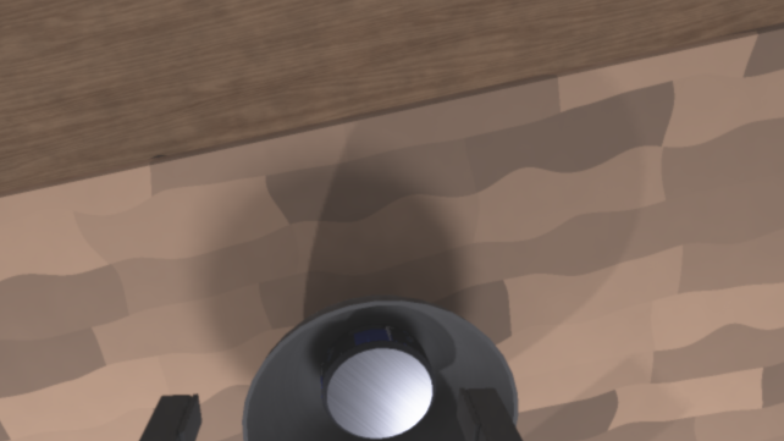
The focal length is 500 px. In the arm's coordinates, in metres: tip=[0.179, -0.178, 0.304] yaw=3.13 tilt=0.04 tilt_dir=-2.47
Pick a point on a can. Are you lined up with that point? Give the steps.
Can: pixel (376, 381)
Where the gripper would land: (318, 216)
Offset right in the picture ≈ 0.038 m
Offset up in the picture ≈ -0.112 m
Picture right, in the arm's axes = (cos(yaw), sin(yaw)) = (cos(3.13), sin(3.13)) = (-1.000, 0.012)
Picture up, in the arm's axes = (-sin(yaw), cos(yaw)) = (-0.012, -1.000)
Move = offset right * picture right + offset up * picture up = 0.038 * (-1.000, 0.012) + (-0.112) * (-0.012, -1.000) = (-0.037, 0.112) m
Target = tip + move = (0.179, -0.178) + (-0.037, 0.112) = (0.142, -0.066) m
Distance to move = sqrt((-0.037)^2 + 0.112^2) = 0.118 m
Lined up (within 0.02 m)? 0.118 >= 0.02, so no
